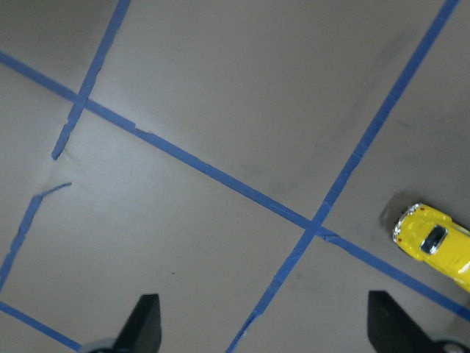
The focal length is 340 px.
For alignment with the car, is a rightward move of the end effector required? Answer yes or no. Yes
Along the direction of approach, how far does the car lie ahead of the tips, in inches? 5.1 inches
